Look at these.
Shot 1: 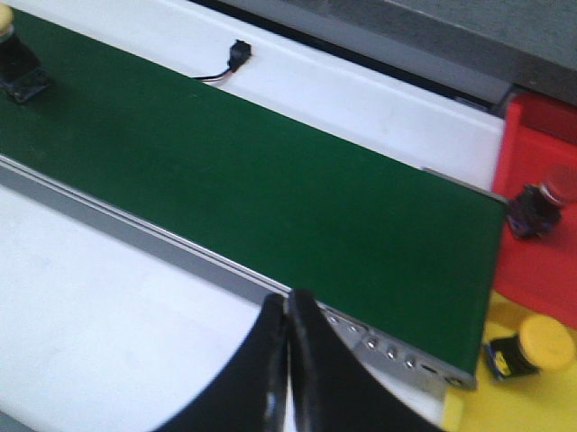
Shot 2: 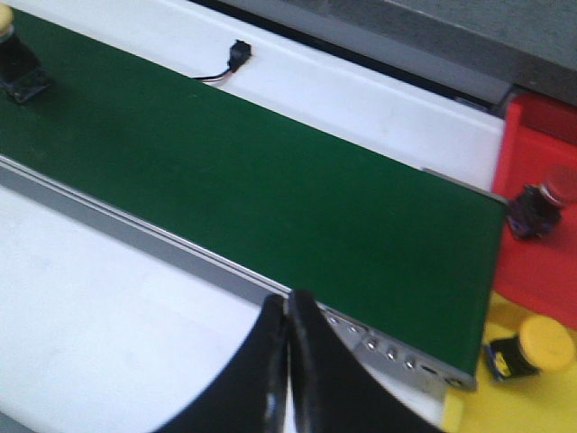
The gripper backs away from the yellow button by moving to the left.
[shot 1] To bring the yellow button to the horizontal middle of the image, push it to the left.
